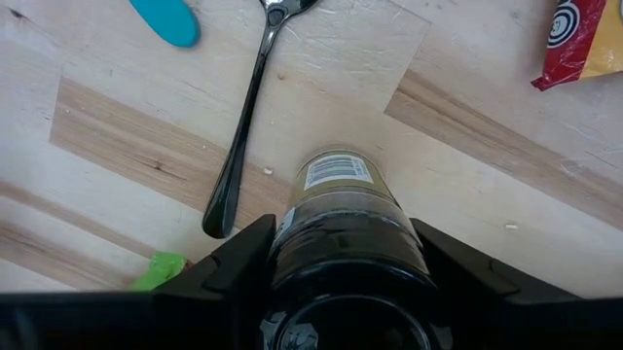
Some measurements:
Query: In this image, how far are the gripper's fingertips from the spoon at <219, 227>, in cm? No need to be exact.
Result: 9 cm
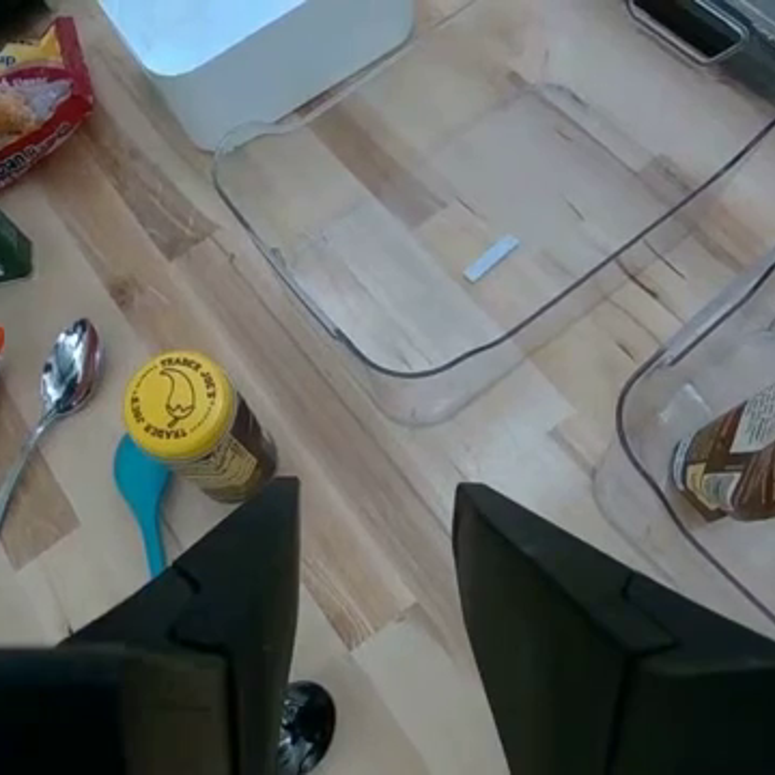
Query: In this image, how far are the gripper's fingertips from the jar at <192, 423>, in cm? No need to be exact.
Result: 20 cm
